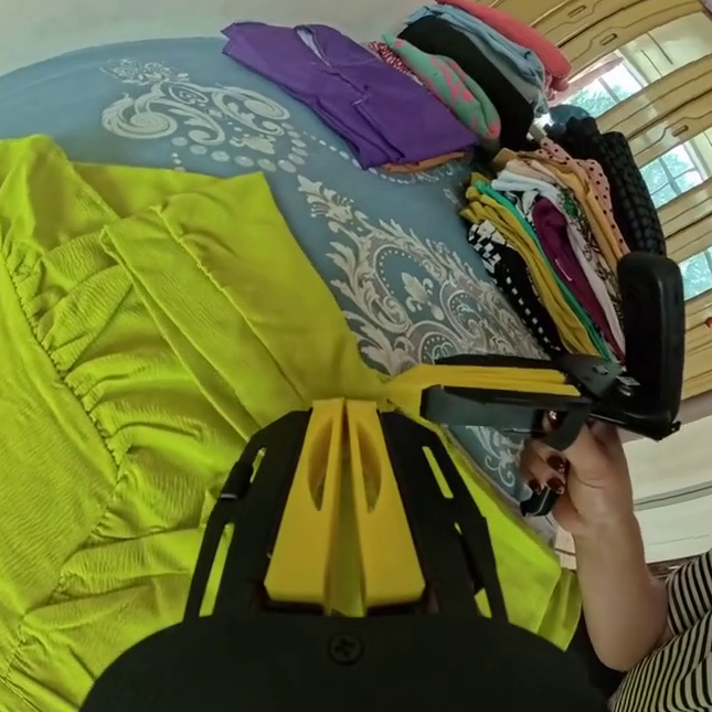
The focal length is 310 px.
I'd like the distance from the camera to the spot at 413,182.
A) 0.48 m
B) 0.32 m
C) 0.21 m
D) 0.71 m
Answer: A)
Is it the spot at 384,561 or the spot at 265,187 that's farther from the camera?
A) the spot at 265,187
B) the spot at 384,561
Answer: A)
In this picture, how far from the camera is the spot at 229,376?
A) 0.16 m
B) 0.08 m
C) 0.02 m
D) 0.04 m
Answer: A)
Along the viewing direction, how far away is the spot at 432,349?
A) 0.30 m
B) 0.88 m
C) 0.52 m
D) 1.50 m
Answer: A)
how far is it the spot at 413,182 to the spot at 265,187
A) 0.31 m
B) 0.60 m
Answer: A)
